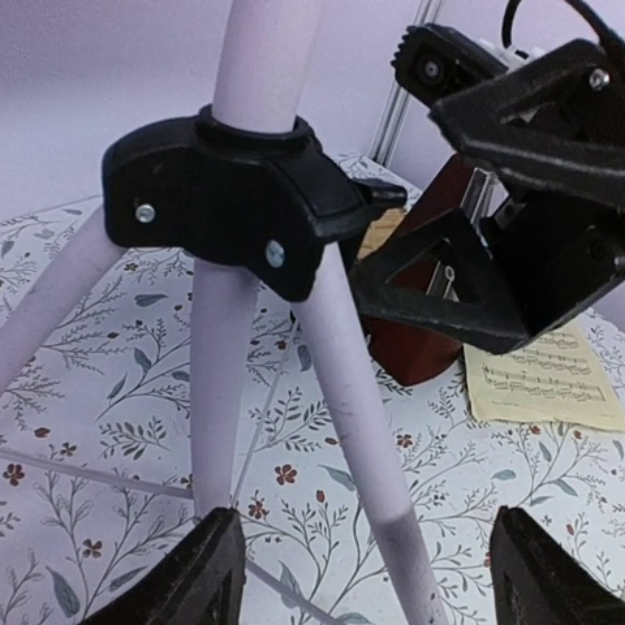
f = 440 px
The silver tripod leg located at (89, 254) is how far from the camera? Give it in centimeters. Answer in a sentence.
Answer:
In camera coordinates, the silver tripod leg located at (89, 254) has a depth of 9.2 centimetres.
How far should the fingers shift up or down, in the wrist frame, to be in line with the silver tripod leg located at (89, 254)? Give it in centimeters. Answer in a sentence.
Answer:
In tool coordinates, the vertical delta from the gripper's pointing axis to the silver tripod leg located at (89, 254) is 5.9 centimetres up.
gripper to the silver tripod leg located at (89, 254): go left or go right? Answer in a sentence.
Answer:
With respect to the fingers, the silver tripod leg located at (89, 254) is located on the left.
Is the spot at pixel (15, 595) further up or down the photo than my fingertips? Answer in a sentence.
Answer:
In the photo, the spot at pixel (15, 595) appears further down.
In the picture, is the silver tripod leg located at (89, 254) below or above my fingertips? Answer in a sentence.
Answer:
The silver tripod leg located at (89, 254) appears above the fingertips in the picture.
